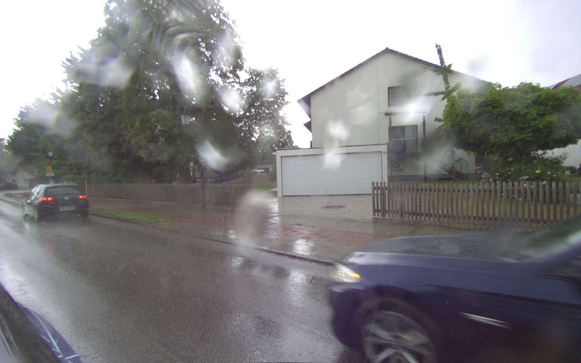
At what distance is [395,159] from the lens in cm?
2140

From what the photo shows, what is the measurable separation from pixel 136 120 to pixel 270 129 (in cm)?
785

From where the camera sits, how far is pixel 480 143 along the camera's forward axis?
37.3 ft

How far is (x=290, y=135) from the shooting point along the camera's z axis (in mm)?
19915

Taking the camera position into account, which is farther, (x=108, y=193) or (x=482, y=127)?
(x=108, y=193)

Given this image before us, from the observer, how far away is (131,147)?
19254 mm

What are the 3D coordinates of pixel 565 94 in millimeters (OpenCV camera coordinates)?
(8000, -2401, 8655)

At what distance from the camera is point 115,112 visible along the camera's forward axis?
22.0 metres

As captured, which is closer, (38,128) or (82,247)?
(82,247)

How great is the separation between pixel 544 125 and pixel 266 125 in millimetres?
15559

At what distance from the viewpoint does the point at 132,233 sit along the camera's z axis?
29.6ft

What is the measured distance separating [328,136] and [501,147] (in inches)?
513

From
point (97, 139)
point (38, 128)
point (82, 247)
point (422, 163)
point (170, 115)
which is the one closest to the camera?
point (82, 247)

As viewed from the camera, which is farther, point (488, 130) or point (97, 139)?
point (97, 139)

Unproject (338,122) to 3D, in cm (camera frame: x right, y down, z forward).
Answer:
(386, -412, 2223)

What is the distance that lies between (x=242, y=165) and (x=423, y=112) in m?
24.1

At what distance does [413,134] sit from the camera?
69.9 feet

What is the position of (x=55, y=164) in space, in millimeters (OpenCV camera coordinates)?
(-24848, -1732, 32605)

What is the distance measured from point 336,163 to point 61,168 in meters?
32.6

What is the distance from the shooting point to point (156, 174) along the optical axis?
62.3ft

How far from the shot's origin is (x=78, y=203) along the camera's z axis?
1135cm

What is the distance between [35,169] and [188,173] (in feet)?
69.2

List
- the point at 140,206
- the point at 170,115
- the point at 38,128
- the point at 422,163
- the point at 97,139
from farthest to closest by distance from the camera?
the point at 38,128 > the point at 422,163 > the point at 97,139 > the point at 170,115 > the point at 140,206
